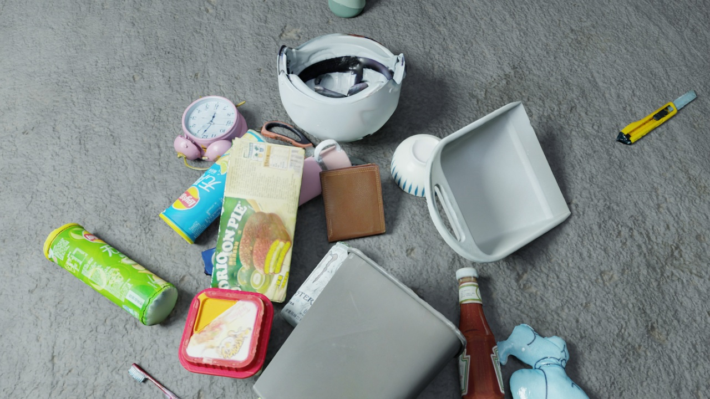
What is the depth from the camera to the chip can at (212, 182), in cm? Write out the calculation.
Edges: (263, 136), (174, 230)
True size across the view: about 22.1 cm
Size in the image = sqrt((263 - 174)^2 + (230 - 136)^2) = 129 px
Focal length: about 510 px
Distance = focal length * true size / size in the image = 510 * 22.1 / 129 = 87.4 cm
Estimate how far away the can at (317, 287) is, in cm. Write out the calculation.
Edges: (346, 244), (286, 321)
True size across the view: about 15.2 cm
Size in the image = sqrt((346 - 286)^2 + (321 - 244)^2) = 98 px
Distance = focal length * true size / size in the image = 510 * 15.2 / 98 = 79.1 cm
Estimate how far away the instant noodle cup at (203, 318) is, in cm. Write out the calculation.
Edges: (182, 333), (270, 333)
True size across the view: about 12.5 cm
Size in the image = 270 - 182 = 88 px
Distance = focal length * true size / size in the image = 510 * 12.5 / 88 = 72.4 cm
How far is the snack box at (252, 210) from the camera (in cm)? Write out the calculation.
Edges: (269, 142), (246, 291)
True size across the view: about 23.4 cm
Size in the image = sqrt((269 - 246)^2 + (291 - 142)^2) = 151 px
Distance = focal length * true size / size in the image = 510 * 23.4 / 151 = 79.0 cm
